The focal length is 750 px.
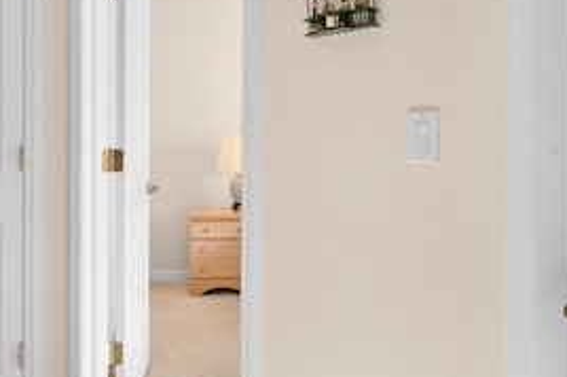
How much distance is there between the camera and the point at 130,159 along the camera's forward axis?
10.1 feet

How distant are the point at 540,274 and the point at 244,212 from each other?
924 mm

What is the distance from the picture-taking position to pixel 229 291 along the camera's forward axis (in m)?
5.62

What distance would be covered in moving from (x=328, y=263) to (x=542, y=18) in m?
0.80

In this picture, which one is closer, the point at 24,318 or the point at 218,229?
the point at 24,318

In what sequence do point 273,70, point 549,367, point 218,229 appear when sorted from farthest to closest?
1. point 218,229
2. point 273,70
3. point 549,367

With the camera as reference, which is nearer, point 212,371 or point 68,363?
point 68,363

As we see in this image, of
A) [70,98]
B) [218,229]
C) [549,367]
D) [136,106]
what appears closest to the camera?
[549,367]

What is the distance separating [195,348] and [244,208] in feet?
7.57

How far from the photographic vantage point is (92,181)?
8.86 ft

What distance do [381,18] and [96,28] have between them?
139 cm

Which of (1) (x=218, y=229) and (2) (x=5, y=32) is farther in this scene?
(1) (x=218, y=229)

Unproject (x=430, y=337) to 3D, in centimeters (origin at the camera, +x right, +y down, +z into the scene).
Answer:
(30, 31, 162)

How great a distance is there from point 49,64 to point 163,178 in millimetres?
3311

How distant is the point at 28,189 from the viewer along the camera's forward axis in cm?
273

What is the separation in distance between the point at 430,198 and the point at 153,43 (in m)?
4.62

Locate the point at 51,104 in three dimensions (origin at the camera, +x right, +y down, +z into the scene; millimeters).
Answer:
(-865, -311, 2710)

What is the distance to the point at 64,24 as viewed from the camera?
2.69 m

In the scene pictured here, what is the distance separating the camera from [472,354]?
4.93 feet

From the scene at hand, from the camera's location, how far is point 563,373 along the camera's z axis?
1304 millimetres

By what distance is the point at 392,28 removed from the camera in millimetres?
1652

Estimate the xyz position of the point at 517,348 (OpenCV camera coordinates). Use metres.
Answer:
(0.38, 0.26, 1.32)

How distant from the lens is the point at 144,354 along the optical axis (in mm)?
3586
